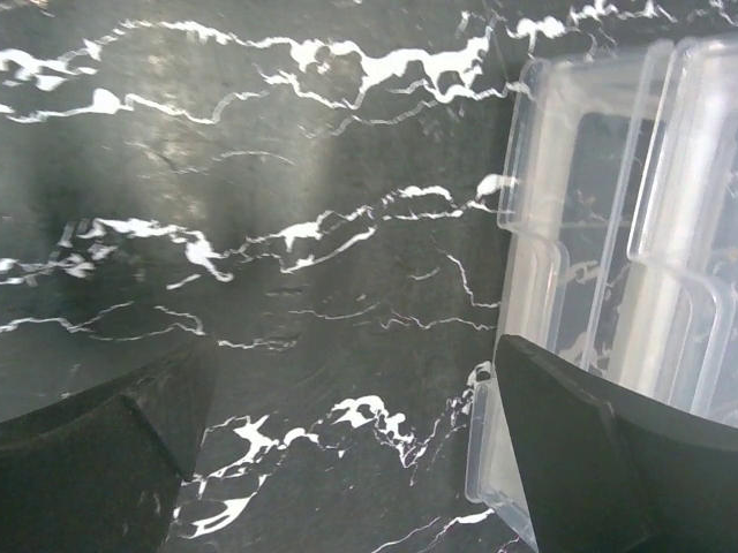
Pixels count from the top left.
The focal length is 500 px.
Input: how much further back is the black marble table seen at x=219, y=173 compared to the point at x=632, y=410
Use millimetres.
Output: 90 millimeters.
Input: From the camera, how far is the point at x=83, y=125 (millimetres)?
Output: 153 millimeters.
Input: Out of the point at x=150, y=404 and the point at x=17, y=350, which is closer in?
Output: The point at x=150, y=404.
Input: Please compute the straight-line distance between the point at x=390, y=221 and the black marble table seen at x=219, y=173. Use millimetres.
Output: 75 millimeters.
